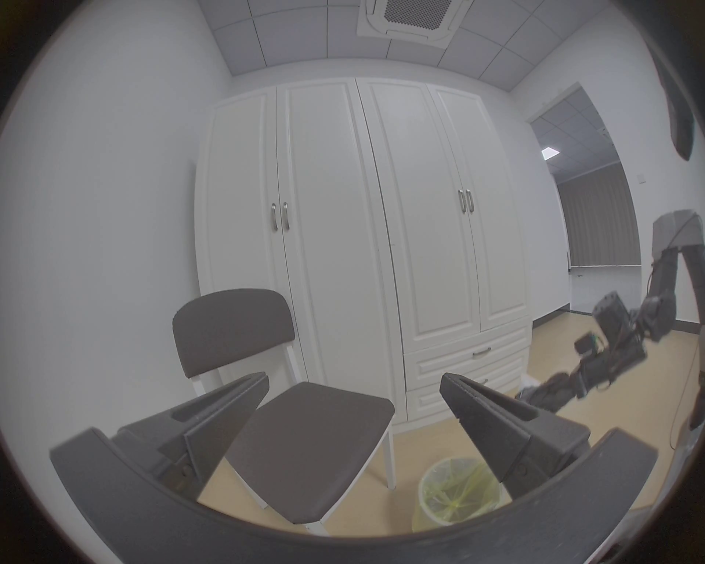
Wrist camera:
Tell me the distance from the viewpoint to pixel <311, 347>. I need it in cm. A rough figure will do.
71 centimeters.
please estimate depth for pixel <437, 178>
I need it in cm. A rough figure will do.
73 centimeters.
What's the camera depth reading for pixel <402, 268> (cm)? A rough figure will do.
73 centimeters.
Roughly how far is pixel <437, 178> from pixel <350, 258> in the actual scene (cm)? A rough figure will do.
53 centimeters.
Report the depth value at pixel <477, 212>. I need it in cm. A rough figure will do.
75 centimeters.
